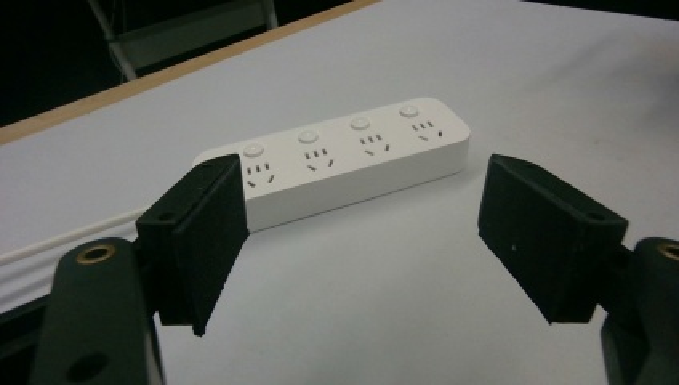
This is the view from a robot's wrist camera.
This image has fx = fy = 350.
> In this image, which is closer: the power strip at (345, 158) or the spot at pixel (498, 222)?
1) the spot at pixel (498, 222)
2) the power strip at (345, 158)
1
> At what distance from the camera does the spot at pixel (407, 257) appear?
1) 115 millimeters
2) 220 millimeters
2
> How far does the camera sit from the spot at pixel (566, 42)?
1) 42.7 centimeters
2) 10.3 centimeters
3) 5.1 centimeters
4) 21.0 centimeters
1
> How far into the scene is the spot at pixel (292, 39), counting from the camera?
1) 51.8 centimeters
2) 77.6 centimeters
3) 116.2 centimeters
1
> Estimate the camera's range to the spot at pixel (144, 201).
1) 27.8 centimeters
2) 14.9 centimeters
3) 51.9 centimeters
1
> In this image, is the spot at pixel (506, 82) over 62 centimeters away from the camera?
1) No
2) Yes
1
